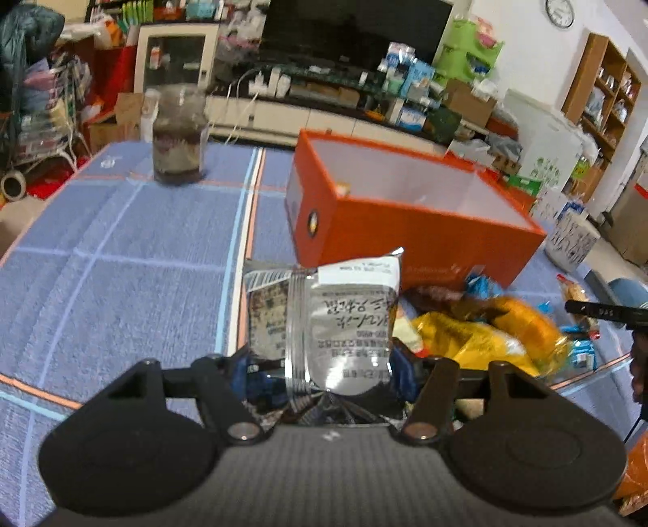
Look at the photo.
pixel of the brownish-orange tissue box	Brownish-orange tissue box not found.
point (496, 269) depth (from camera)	0.32 metres.
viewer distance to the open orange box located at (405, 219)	0.24 metres.
